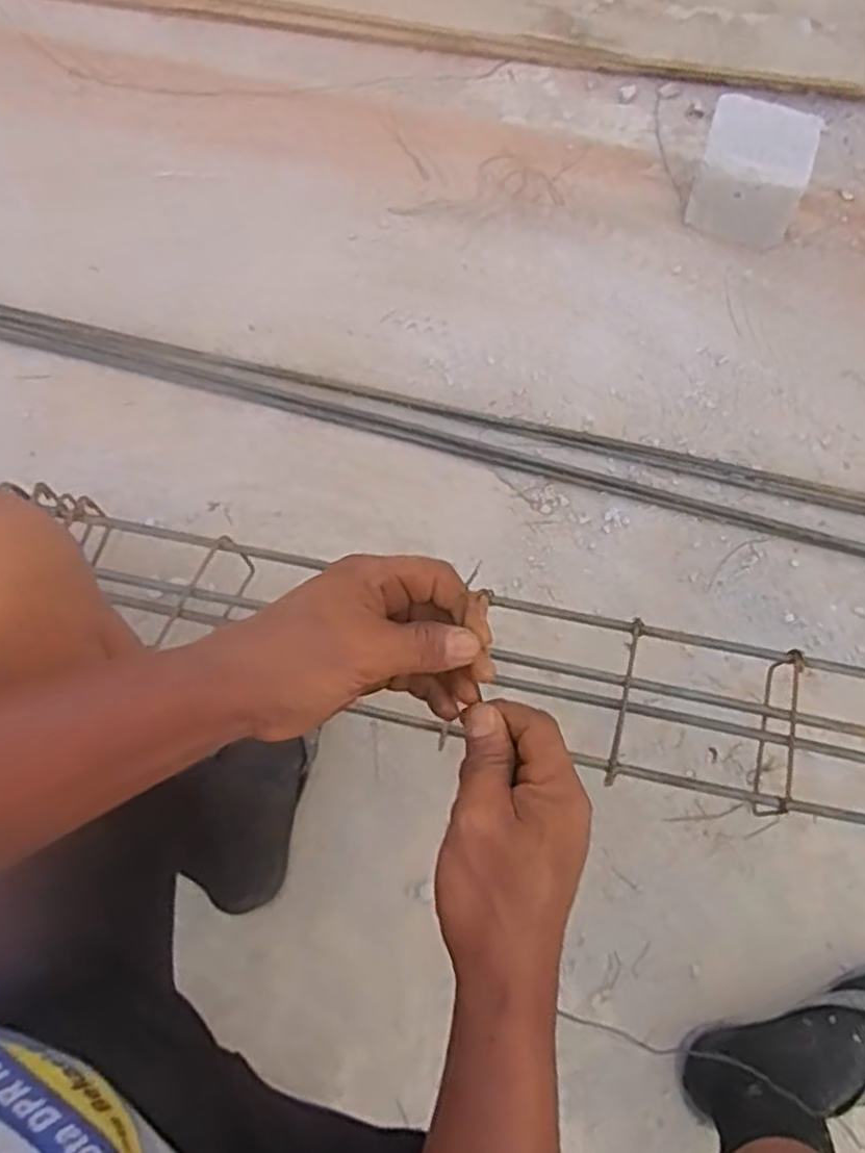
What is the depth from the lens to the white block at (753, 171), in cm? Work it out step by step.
Edges: (775, 103), (734, 243)
Physical span parallel to the image plane ≈ 19.1 cm
Span in the image = √((775 − 734)² + (243 − 103)²) = 146 px
Focal length ≈ 790 px
Depth = focal length × physical span / span in the image = 790 × 19.1 / 146 = 103.3 cm
